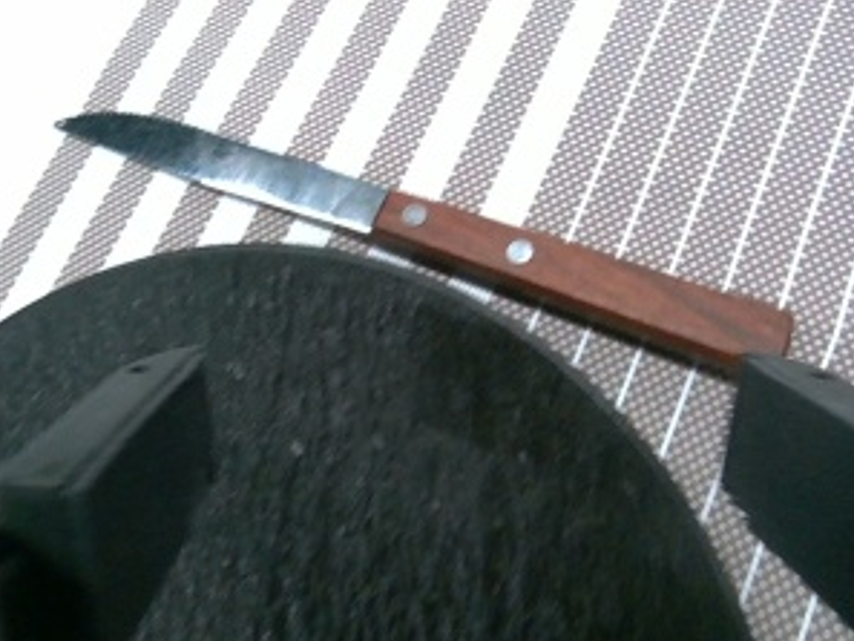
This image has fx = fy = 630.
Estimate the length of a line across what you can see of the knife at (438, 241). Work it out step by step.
True size ≈ 20.4 cm
Opposite edges: (59, 123), (786, 350)
Size in pixels = √((786 - 59)² + (350 - 123)²) = 762 px
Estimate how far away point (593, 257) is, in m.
0.143
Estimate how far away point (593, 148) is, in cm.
16.1
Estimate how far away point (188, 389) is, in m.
0.087
